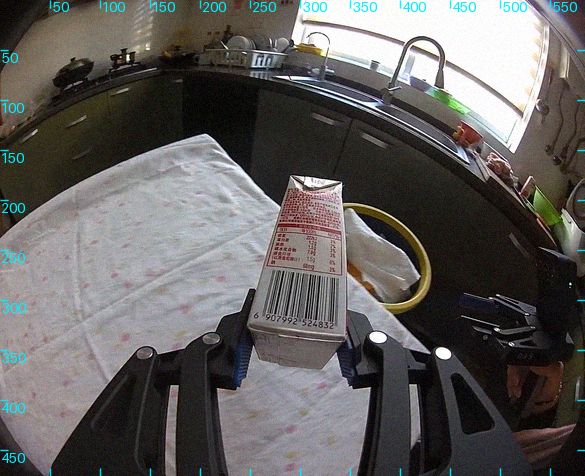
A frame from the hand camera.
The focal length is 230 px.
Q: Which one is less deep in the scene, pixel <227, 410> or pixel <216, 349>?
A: Pixel <216, 349> is nearer the lens.
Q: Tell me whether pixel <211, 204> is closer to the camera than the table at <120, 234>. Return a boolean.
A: false
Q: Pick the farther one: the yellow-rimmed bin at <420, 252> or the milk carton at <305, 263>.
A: The yellow-rimmed bin is farther.
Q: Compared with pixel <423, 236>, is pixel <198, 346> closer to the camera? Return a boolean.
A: true
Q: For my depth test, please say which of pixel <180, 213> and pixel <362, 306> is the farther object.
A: I think pixel <180, 213>.
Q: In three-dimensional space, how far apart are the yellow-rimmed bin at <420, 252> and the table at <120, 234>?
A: About 48.5 cm apart.
